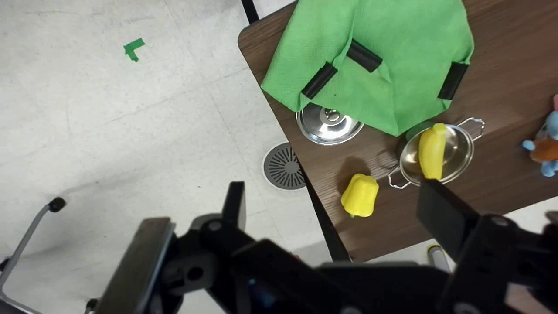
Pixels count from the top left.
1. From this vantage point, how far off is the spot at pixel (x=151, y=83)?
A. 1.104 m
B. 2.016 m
A.
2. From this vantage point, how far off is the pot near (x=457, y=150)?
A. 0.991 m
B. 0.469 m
B.
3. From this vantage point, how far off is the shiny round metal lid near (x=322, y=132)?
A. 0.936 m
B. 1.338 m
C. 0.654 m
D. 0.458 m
D.
